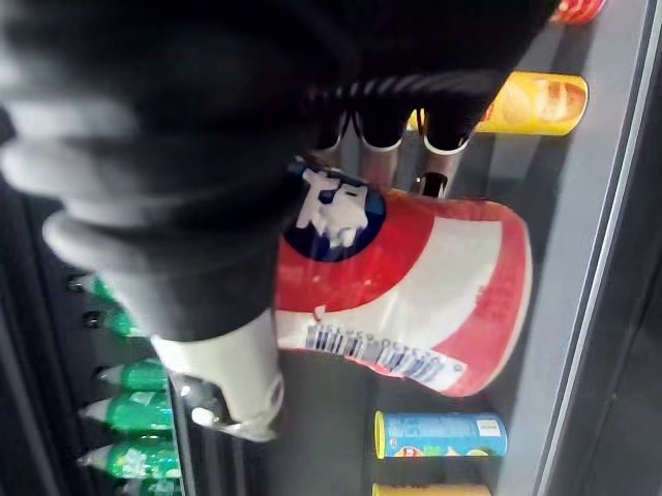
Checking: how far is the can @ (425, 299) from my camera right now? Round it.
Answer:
Roughly 0.09 meters.
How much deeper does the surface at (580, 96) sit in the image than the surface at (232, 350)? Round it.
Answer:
Roughly 0.29 meters.
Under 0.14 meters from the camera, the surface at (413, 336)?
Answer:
Yes.
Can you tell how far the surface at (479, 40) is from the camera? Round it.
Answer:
Roughly 0.06 meters.
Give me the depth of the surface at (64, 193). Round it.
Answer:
Roughly 0.05 meters.
